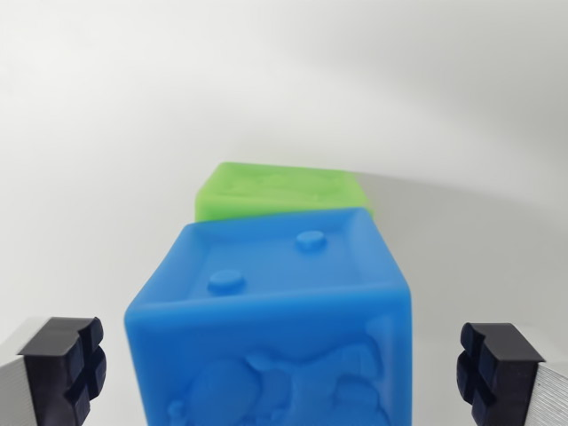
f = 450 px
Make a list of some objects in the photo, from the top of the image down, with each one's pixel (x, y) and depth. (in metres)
- green rubber block: [233, 190], 0.142 m
- blue rubber block: [289, 319], 0.086 m

